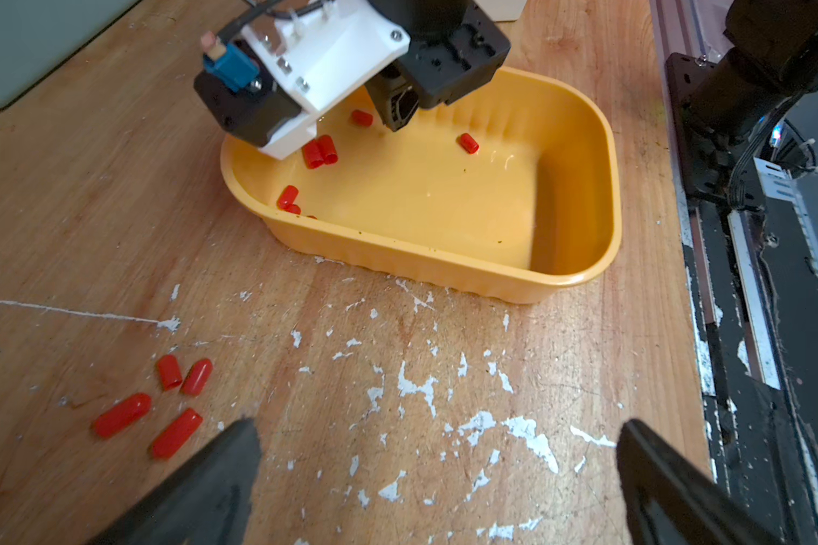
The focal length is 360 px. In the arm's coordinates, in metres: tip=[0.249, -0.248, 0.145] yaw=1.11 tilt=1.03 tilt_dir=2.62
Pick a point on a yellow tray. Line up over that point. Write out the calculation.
Yellow tray: pixel (500, 222)
Spot straight below the gripper: (408, 454)
Gap right in the picture ≈ 0.068 m
Gap up in the picture ≈ 0.150 m
Picture right, in the arm's axes = (cos(yaw), sin(yaw)) = (cos(1.11), sin(1.11)) = (0.445, 0.896)
Picture up, in the arm's axes = (-sin(yaw), cos(yaw)) = (-0.896, 0.445)
Move = gap right × picture right + gap up × picture up = 0.068 × (0.445, 0.896) + 0.150 × (-0.896, 0.445) = (-0.104, 0.128) m
New position = tip + move = (0.249, -0.248) + (-0.104, 0.128) = (0.145, -0.120) m
Distance to move = √((-0.104)² + 0.128²) = 0.165 m
Lined up already (within 0.02 m)? 0.165 ≥ 0.02, so no
